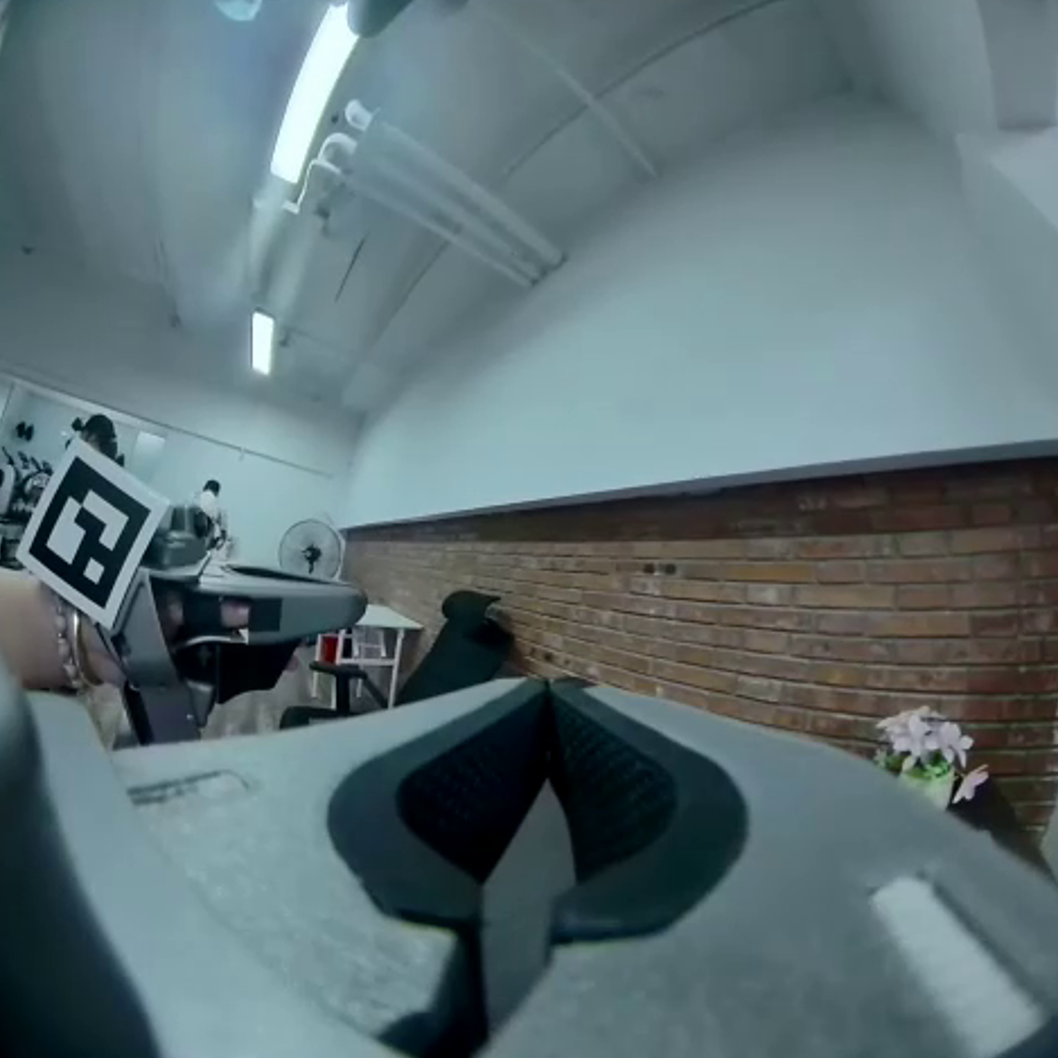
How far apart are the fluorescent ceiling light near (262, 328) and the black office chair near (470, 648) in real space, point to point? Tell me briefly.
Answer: Close to 348.9 centimeters.
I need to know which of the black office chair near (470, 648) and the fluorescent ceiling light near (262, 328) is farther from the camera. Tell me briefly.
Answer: The fluorescent ceiling light, I'd say.
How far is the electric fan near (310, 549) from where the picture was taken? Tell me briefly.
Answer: Around 367.8 centimeters.
